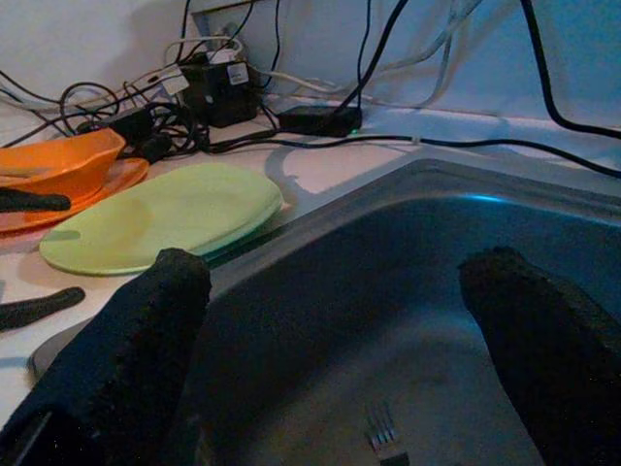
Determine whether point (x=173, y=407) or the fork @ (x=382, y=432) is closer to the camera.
point (x=173, y=407)

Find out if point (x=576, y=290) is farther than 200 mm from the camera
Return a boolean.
False

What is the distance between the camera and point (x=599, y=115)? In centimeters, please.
36.5

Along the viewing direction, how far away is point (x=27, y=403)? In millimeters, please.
54

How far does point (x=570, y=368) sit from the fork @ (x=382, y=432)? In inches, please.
13.5

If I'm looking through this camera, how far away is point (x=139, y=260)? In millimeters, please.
345

